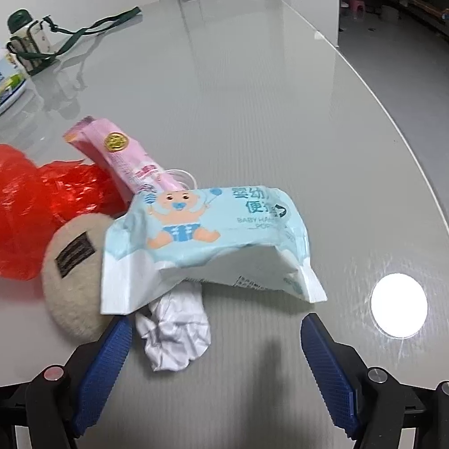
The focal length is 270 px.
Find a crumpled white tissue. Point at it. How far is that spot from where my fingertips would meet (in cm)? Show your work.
Where the fingertips would meet: pixel (218, 329), depth ≈ 12.9 cm
Crumpled white tissue: pixel (177, 333), depth ≈ 11.9 cm
Forward = object depth − fingertip depth = 11.9 − 12.9 = -1.0 cm
Right of the fingertips ≈ -1.9 cm
Down from the fingertips ≈ -0.1 cm
Total distance = √(forward² + right² + down²) = √((-1.0)² + (-1.9)² + (-0.1)²) = 2.1 cm
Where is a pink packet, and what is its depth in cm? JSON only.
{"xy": [121, 155], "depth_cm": 14.6}
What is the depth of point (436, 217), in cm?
14.7
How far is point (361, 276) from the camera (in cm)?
14.1
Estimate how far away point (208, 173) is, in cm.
19.2
